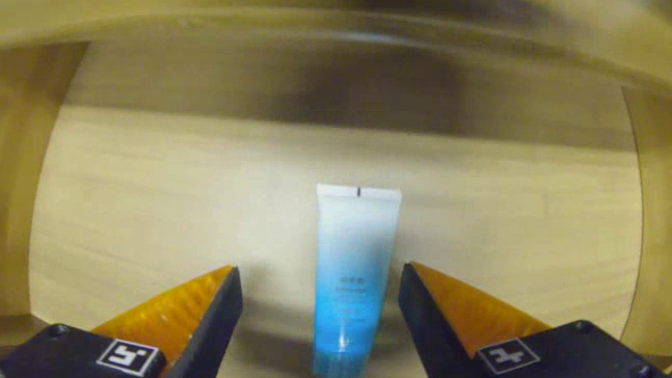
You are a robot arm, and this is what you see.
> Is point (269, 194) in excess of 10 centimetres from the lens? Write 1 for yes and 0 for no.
1
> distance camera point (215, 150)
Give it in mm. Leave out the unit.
197
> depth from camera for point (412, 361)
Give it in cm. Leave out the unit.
17.1
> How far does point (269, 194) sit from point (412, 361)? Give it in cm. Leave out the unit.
14.6
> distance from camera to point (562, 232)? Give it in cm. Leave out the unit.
18.9
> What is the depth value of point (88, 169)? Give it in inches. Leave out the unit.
7.4
